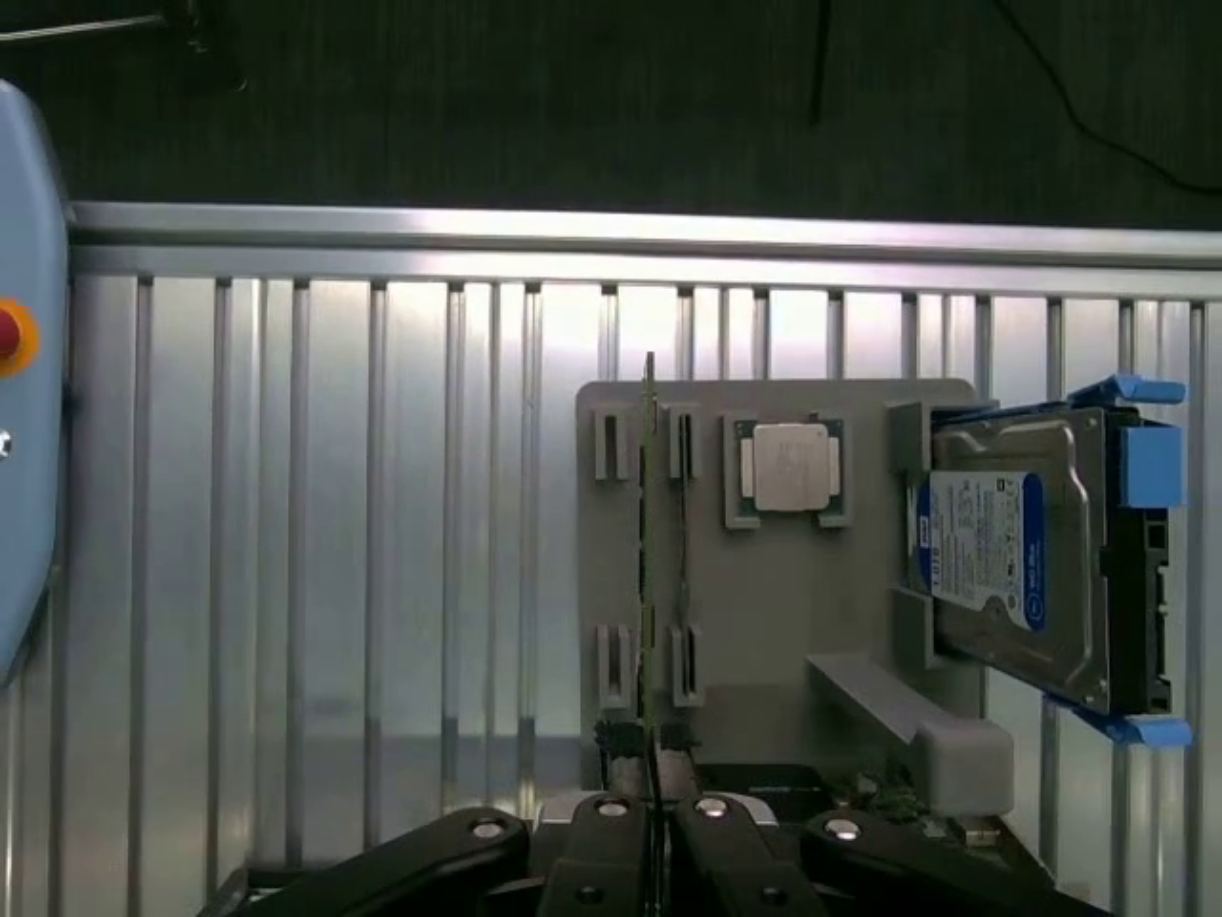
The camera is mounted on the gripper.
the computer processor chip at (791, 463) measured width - 38 millimetres
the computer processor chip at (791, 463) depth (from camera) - 371 millimetres
